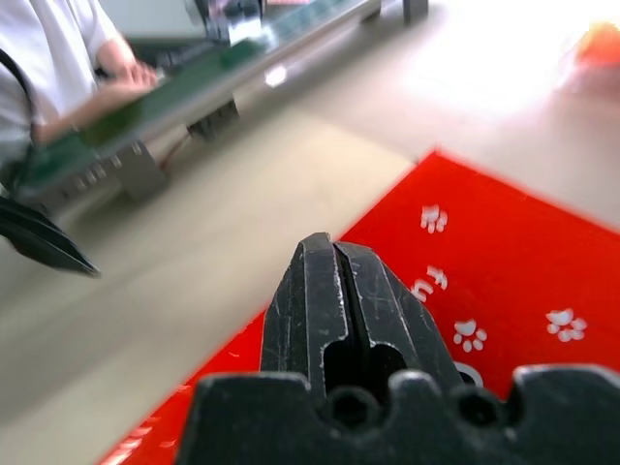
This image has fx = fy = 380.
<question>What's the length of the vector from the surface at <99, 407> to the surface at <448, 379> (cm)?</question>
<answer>25.2 centimeters</answer>
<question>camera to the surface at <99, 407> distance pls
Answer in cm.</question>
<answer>24.0 centimeters</answer>
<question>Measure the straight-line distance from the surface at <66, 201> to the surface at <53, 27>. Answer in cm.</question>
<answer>58.7 centimeters</answer>
